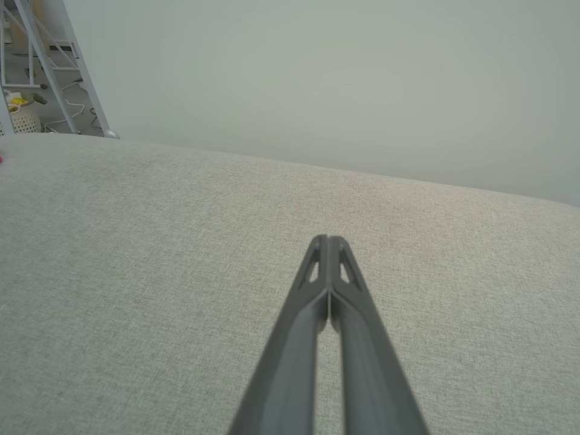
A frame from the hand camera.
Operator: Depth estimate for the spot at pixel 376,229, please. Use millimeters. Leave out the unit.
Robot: 324
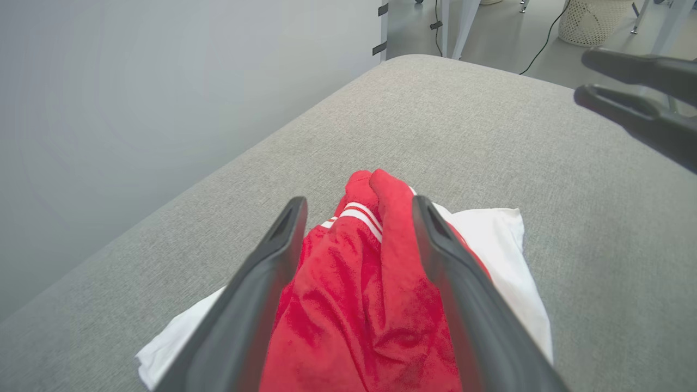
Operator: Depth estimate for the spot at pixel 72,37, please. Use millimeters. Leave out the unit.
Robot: 302
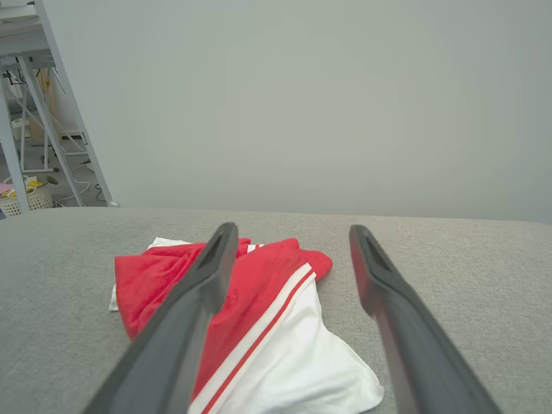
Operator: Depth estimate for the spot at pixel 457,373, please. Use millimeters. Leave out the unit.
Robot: 54
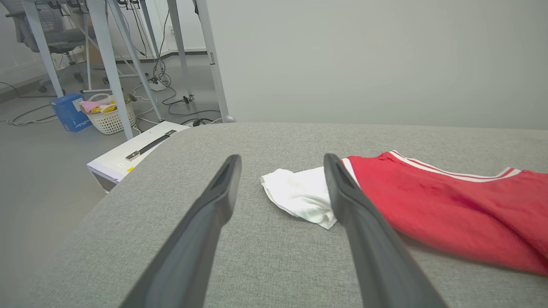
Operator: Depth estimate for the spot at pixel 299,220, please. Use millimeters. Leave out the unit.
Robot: 233
